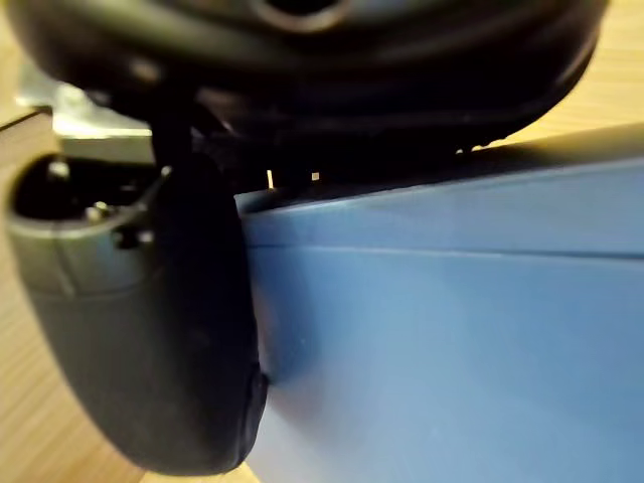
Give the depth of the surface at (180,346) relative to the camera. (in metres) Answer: 0.057
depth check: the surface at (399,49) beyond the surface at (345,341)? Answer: no
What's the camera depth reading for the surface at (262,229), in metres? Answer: 0.068
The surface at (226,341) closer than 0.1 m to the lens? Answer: yes
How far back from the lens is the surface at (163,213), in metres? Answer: 0.049
